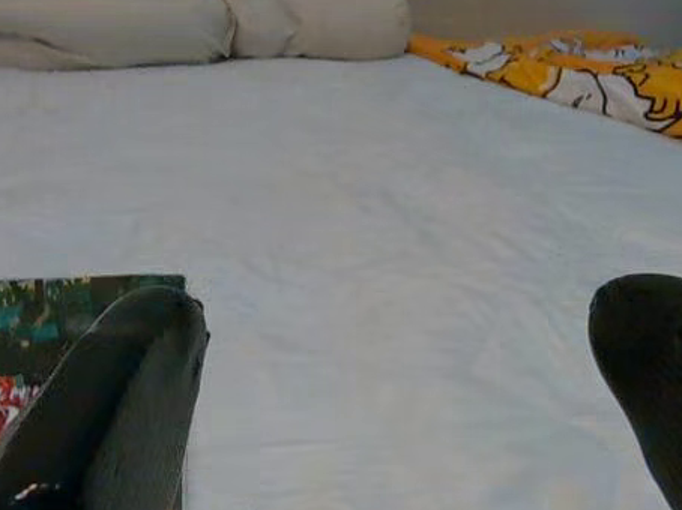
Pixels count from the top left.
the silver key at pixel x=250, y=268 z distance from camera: Silver key not found.
pixel of the long beige bolster: x=178, y=20
the spot at pixel x=586, y=203 camera depth: 61.7 cm.
